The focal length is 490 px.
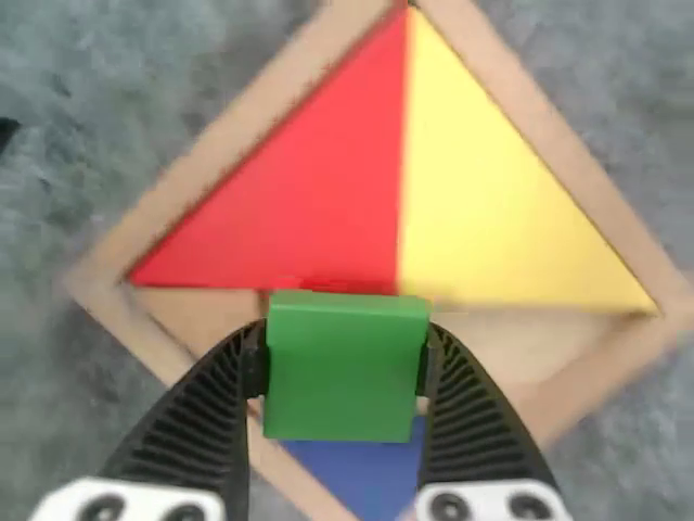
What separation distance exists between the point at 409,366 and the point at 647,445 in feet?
0.297

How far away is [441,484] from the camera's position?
0.249 feet

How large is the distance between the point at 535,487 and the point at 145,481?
0.059m

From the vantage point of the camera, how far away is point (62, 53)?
0.404ft

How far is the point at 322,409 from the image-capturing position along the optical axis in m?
0.113

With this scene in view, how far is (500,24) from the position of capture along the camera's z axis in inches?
4.95

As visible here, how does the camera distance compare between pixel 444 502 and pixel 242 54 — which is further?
pixel 242 54

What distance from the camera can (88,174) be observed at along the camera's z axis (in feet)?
0.422

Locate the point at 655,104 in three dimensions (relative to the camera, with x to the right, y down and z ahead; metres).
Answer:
(0.079, -0.042, 0.131)

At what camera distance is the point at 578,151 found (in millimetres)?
126

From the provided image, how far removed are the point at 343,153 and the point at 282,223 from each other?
0.077 ft

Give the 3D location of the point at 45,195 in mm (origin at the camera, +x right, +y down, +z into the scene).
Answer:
(-83, -17, 129)

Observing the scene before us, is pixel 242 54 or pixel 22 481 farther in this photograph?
pixel 22 481

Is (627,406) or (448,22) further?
(627,406)

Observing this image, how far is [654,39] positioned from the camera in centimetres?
12.8

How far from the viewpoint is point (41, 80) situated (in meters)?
0.124

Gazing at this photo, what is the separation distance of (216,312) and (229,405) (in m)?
0.041

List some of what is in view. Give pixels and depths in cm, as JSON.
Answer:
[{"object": "square wooden tray", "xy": [218, 142], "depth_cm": 12.3}, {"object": "green square", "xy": [342, 370], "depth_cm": 11.0}, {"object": "red triangle", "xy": [305, 207], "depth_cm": 12.5}, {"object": "yellow triangle", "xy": [488, 207], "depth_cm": 12.7}]
